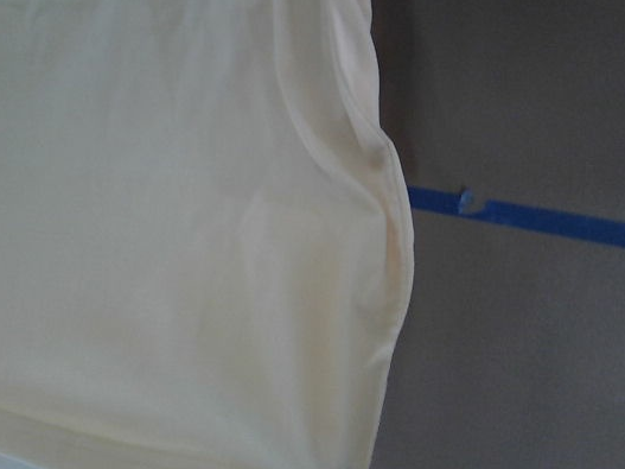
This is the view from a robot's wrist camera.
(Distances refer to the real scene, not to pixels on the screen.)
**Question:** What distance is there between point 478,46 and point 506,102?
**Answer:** 24 mm

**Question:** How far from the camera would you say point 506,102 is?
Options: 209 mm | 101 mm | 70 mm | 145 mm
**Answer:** 209 mm

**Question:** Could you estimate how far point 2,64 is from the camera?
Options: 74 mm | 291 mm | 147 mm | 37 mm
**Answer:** 291 mm

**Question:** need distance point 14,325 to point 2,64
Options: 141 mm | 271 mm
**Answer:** 141 mm

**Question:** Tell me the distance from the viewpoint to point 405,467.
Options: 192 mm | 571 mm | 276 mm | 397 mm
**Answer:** 276 mm

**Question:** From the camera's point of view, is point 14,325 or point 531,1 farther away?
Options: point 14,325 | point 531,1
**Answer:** point 14,325

